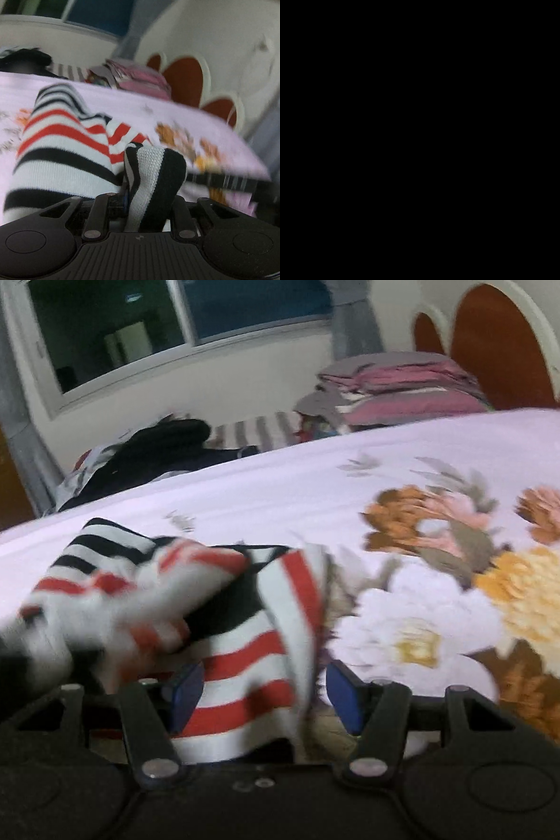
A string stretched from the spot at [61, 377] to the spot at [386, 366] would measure 1.7 m.
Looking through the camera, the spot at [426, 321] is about 1.3 m away.
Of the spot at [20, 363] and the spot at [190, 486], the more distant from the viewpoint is the spot at [20, 363].
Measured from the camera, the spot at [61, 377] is 1.5 m away.
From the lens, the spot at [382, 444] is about 0.5 m away.
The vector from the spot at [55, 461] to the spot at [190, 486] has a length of 1.8 m.
